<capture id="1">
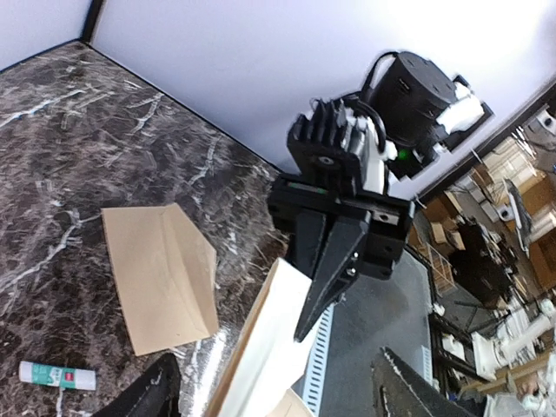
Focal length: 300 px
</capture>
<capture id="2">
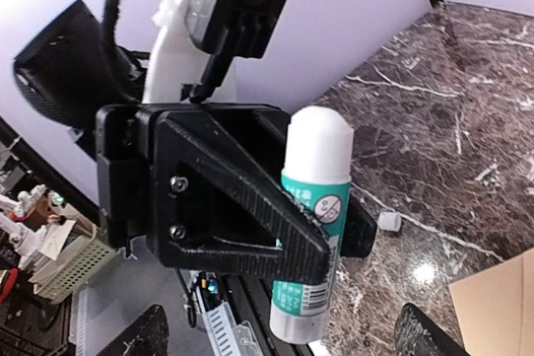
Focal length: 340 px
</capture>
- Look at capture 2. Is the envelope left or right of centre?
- right
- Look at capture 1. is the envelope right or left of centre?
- left
